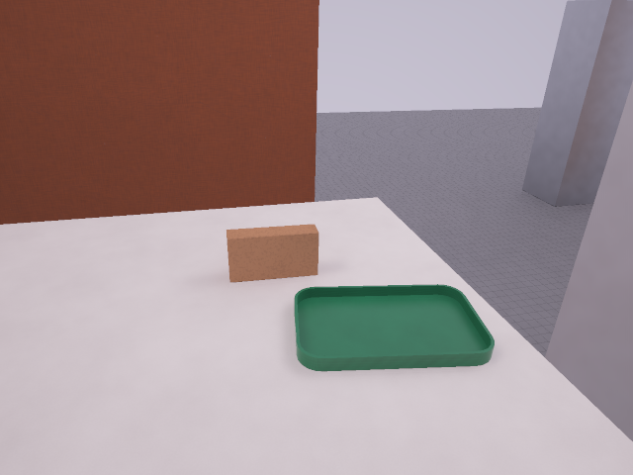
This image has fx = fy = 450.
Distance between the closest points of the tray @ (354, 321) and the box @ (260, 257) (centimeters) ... 3.3 centimetres
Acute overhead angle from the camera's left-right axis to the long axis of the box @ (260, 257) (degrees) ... 12°
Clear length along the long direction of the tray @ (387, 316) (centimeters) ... 12.6 centimetres
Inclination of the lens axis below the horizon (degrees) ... 26°
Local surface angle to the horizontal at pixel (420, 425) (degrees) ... 0°
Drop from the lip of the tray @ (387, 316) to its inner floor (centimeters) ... 0.8 centimetres
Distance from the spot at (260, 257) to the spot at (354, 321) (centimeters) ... 9.5 centimetres
